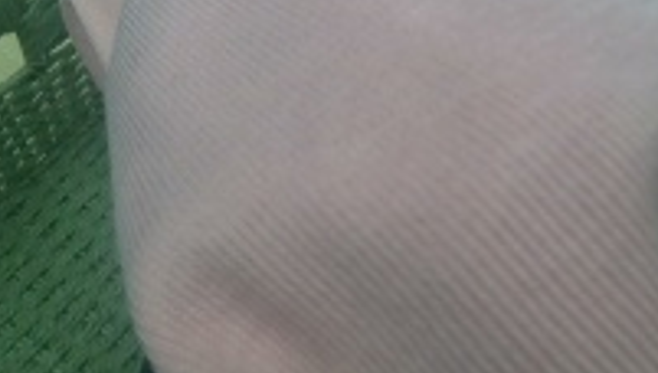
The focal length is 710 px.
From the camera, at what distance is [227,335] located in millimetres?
66

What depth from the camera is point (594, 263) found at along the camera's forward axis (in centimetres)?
5.7

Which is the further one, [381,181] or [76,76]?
[76,76]

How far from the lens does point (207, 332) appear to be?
6.7 centimetres

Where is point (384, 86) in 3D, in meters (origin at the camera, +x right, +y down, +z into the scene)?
(0.005, -0.009, 0.063)

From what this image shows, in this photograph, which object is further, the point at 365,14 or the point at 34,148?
the point at 34,148

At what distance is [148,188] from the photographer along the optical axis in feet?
0.23

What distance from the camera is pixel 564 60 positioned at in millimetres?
60

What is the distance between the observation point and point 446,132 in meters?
0.06

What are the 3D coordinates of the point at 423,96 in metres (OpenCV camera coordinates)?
(0.008, -0.008, 0.061)

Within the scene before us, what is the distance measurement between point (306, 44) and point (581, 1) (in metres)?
0.03

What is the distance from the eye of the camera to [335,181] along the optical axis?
0.203 ft

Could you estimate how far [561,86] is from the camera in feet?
0.19

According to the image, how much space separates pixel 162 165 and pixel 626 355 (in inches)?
1.79

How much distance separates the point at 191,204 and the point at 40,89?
316mm

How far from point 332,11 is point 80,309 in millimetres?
310

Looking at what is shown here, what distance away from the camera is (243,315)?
0.07 metres

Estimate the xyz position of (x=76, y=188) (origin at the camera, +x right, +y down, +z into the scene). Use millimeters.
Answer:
(-134, 1, 381)

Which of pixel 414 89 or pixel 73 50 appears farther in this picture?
pixel 73 50
